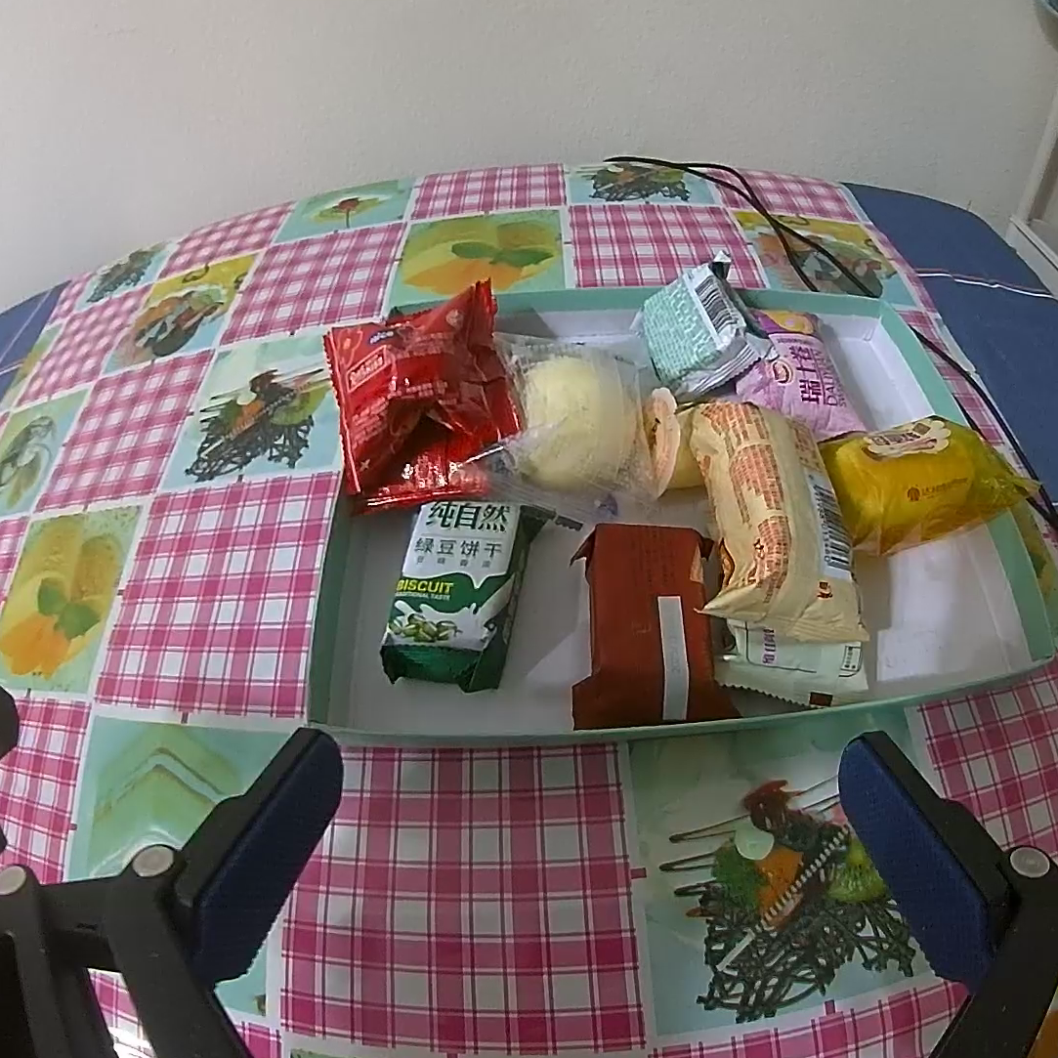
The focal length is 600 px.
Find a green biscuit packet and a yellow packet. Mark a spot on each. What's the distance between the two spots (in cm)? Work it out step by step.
Green biscuit packet: pixel (457, 589), depth ≈ 20.9 cm
Yellow packet: pixel (913, 483), depth ≈ 21.1 cm
Difference in the image plane ≈ 17.9 cm
Depth difference = 21.1 - 20.9 = 0.2 cm
Distance = sqrt(difference in the image plane^2 + depth difference^2) = sqrt(17.9^2 + 0.2^2) = 17.9 cm
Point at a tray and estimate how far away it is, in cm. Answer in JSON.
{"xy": [952, 611], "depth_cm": 22.8}
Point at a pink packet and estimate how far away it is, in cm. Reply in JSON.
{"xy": [794, 381], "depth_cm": 24.7}
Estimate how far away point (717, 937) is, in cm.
16.4
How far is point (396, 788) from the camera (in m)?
0.197
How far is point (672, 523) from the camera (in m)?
0.255
